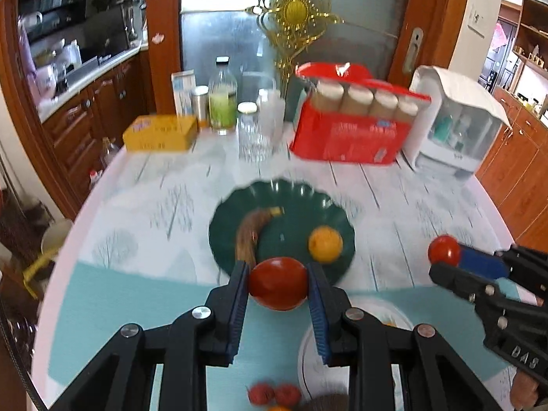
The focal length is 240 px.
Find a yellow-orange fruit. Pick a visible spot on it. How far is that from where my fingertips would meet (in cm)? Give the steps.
Where the fingertips would meet: pixel (273, 270), depth ≈ 13.1 cm
Yellow-orange fruit: pixel (325, 244), depth ≈ 35.3 cm
Ahead = object depth - fingertip depth = 35.3 - 13.1 = 22.2 cm
Right of the fingertips ≈ 7.7 cm
Down from the fingertips ≈ 2.0 cm
Straight-line distance = sqrt(ahead^2 + right^2 + down^2) = sqrt(22.2^2 + 7.7^2 + 2.0^2) = 23.6 cm
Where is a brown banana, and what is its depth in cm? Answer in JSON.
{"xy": [250, 234], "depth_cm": 36.2}
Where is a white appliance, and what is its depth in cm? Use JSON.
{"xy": [455, 127], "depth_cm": 47.6}
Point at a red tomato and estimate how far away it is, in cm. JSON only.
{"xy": [278, 283], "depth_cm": 11.2}
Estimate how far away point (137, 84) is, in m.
1.605
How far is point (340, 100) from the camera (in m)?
0.438
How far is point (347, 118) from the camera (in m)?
0.458
